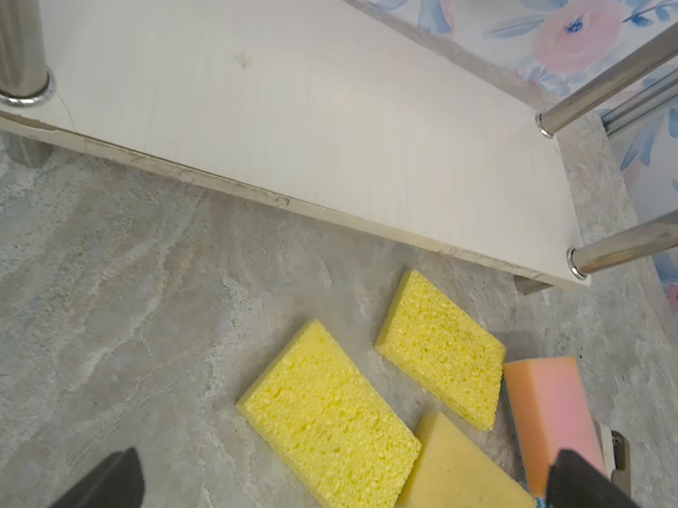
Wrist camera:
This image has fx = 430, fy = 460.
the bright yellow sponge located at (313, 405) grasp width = 7.6 cm
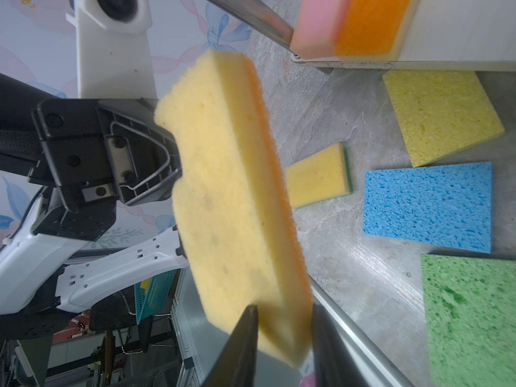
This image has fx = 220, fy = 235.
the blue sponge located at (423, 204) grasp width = 7.5 cm
